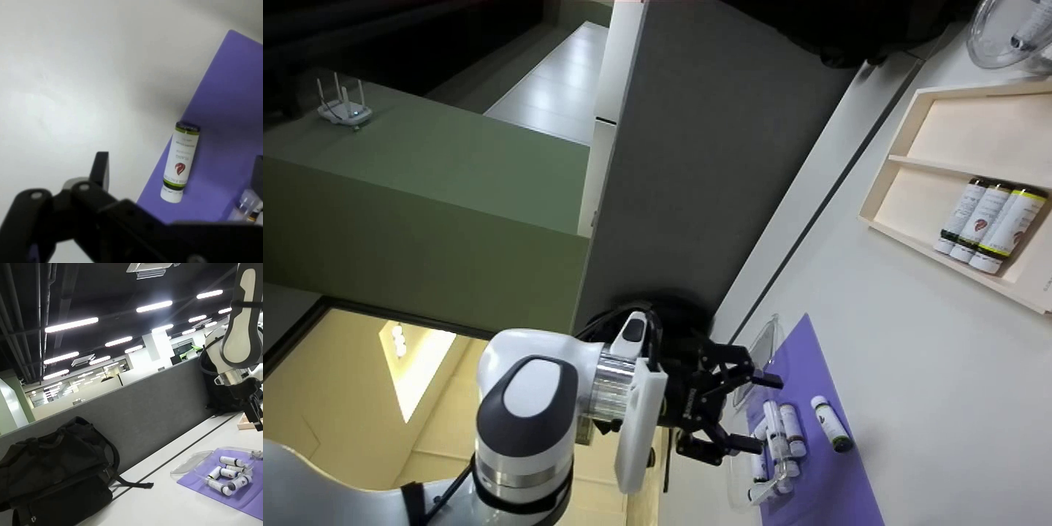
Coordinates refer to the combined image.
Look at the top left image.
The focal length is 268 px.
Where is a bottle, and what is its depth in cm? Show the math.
Position in the image: (179, 160)
Edge pixels: (168, 202), (189, 123)
Span in the image = √((189 - 168)² + (202 - 123)²) = 82 px
Real span ≈ 8.2 cm
Distance from the camera = focal length × real span / span in the image = 268 × 8.2 / 82 = 26.8 cm
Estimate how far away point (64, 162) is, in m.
0.289
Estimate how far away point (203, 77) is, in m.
0.259
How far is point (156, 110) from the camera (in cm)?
27.0
